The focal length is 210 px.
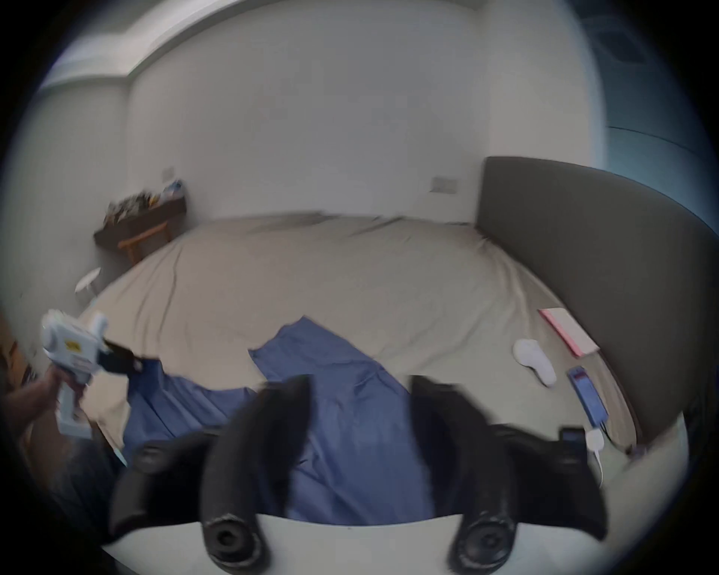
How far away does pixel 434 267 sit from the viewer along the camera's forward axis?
72.4 cm

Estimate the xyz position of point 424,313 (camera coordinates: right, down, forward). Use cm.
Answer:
(16.0, 6.4, 50.8)

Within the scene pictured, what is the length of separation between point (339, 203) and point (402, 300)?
98.6 cm

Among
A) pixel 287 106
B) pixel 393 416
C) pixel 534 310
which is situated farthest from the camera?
pixel 287 106

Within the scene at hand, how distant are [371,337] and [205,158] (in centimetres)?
174.0

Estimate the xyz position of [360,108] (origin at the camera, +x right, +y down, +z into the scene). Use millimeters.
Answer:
(6, -1071, 974)

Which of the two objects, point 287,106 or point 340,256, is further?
point 287,106

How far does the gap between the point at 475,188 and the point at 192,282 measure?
1.602 meters

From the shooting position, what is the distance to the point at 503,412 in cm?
27.5

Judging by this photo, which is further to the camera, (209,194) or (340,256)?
(209,194)

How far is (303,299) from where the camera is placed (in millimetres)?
547

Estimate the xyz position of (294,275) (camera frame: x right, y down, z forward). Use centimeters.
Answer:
(-20.5, -3.9, 65.2)

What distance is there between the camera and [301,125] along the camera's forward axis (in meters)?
1.042

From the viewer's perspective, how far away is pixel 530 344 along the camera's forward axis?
1.226ft

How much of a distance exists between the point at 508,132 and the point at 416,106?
0.560 metres

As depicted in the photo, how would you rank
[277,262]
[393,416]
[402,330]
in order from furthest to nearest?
1. [277,262]
2. [402,330]
3. [393,416]

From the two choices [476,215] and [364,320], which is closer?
[364,320]

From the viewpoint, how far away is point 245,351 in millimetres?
384

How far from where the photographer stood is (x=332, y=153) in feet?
3.737

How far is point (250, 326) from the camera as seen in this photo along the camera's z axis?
44.8 cm

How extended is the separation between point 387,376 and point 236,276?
0.573 meters

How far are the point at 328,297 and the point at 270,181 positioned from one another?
1.134 metres

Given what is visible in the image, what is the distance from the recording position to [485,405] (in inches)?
11.56
